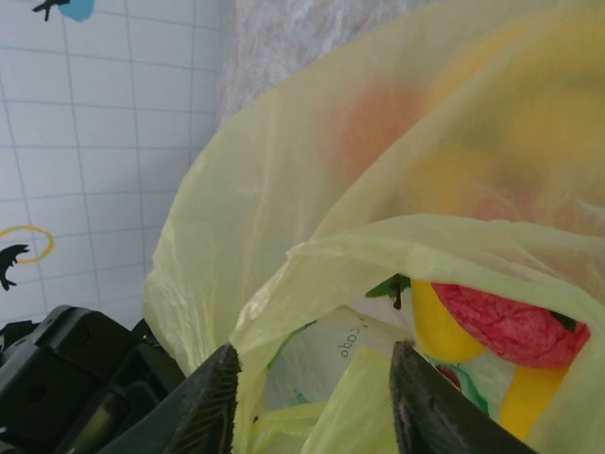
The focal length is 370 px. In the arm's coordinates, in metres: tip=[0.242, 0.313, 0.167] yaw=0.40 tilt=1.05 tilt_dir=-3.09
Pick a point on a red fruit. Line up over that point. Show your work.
Red fruit: at (520, 326)
Where the gripper would land: (488, 307)
Gap right in the picture ≈ 0.010 m
Gap up in the picture ≈ -0.004 m
Picture right, in the arm's axes = (cos(yaw), sin(yaw)) = (cos(0.40), sin(0.40)) = (0.921, 0.389)
Picture up, in the arm's axes = (-sin(yaw), cos(yaw)) = (-0.389, 0.921)
Move = gap right * picture right + gap up * picture up = 0.010 * (0.921, 0.389) + (-0.004) * (-0.389, 0.921) = (0.011, 0.000) m
Goal = tip + move = (0.242, 0.313) + (0.011, 0.000) = (0.253, 0.313) m
Distance to move = sqrt(0.011^2 + 0.000^2) = 0.011 m
Lined up before the move (within 0.02 m)? 0.011 < 0.02, so yes
